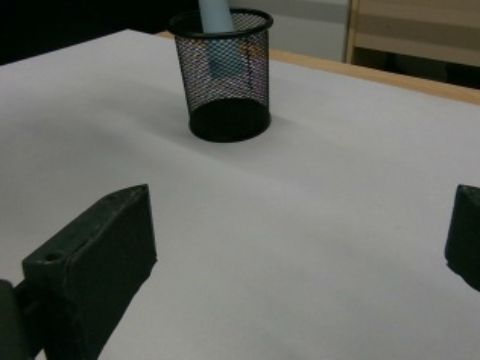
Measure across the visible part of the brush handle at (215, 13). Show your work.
Real span ≈ 2.3 cm
Edge pixels: (200, 16), (229, 11)
Apparent span = sqrt((229 - 200)^2 + (16 - 11)^2) = 29 px
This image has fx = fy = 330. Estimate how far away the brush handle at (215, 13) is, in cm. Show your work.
Depth = focal length * real span / apparent span = 330 * 2.3 / 29 = 26.2 cm
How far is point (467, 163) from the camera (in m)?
0.275
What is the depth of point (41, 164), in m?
0.291
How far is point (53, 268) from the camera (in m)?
0.058
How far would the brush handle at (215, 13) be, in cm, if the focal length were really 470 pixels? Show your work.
Depth = focal length * real span / apparent span = 470 * 2.3 / 29 = 37.3 cm
